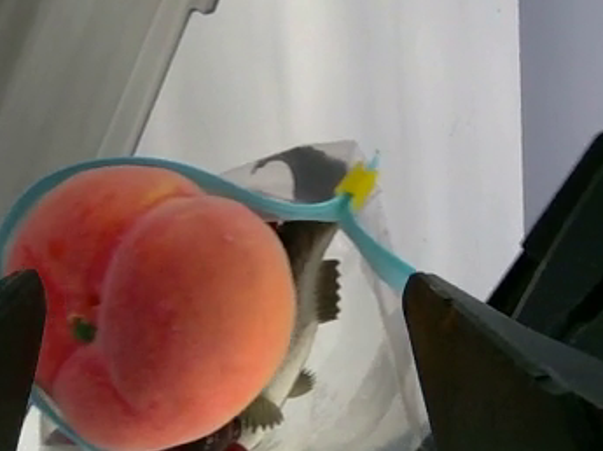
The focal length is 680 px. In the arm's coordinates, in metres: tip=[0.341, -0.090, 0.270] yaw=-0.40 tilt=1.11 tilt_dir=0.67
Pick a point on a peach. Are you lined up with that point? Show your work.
Peach: pixel (193, 305)
Going straight down, the gripper lands at: (213, 285)
Error right in the picture ≈ -0.006 m
Error up in the picture ≈ -0.004 m
Picture right, in the arm's axes = (cos(yaw), sin(yaw)) = (cos(-0.40), sin(-0.40)) = (0.921, -0.389)
Picture up, in the arm's axes = (-sin(yaw), cos(yaw)) = (0.389, 0.921)
Move = error right × picture right + error up × picture up = -0.006 × (0.921, -0.389) + (-0.004) × (0.389, 0.921) = (-0.007, -0.001) m
Target = tip + move = (0.341, -0.090) + (-0.007, -0.001) = (0.334, -0.091) m
Length of the move = √((-0.007)² + (-0.001)²) = 0.007 m
Lined up (within 0.02 m)? 0.007 < 0.02, so yes
